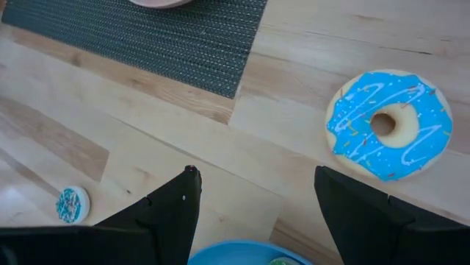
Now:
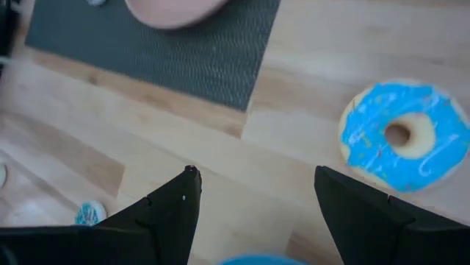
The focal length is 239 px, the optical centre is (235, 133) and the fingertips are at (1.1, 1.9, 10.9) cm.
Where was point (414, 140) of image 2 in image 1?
[398, 130]
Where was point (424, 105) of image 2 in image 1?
[410, 95]
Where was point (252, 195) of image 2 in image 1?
[239, 183]
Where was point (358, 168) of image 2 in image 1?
[342, 157]
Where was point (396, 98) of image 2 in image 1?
[384, 87]
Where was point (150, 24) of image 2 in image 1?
[136, 2]
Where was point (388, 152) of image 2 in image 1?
[373, 140]
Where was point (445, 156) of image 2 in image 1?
[427, 146]
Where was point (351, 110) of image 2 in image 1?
[339, 98]
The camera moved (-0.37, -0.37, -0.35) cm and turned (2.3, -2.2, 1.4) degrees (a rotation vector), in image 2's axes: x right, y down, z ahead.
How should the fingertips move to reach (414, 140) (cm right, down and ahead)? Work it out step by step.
Same point in image 1: (398, 130)
Lens distortion: small
Without the rotation = (398, 130) rotated by (-2.3, 2.2, -1.4) degrees = (412, 135)
Disparity in y = 135 - 140 = -5 px, too small to triangulate
Estimated depth ≈ 17.2 cm
Right of the camera = (x - centre x) · depth / focal length = (414 - 235) · 17.2 / 239 = 12.9 cm
Down from the camera = (y - centre y) · depth / focal length = (140 - 133) · 17.2 / 239 = 0.5 cm
Offset = (right, down, depth) - fingertips = (12.9, 0.5, 17.2) - (1.1, 1.9, 10.9) = (11.8, -1.4, 6.3) cm
Between the fingers? no
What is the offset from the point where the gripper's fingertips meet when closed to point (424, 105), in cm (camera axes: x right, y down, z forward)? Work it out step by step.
Same point in image 1: (410, 95)
Lens distortion: small
Without the rotation = (410, 95) rotated by (-2.3, 2.2, -1.4) degrees = (422, 99)
Disparity in y = 99 - 105 = -6 px, too small to triangulate
Estimated depth ≈ 16.5 cm
Right of the camera = (x - centre x) · depth / focal length = (424 - 235) · 16.5 / 239 = 13.0 cm
Down from the camera = (y - centre y) · depth / focal length = (105 - 133) · 16.5 / 239 = -1.9 cm
Offset = (right, down, depth) - fingertips = (13.0, -1.9, 16.5) - (1.1, 1.9, 10.9) = (11.9, -3.8, 5.6) cm
Between the fingers? no
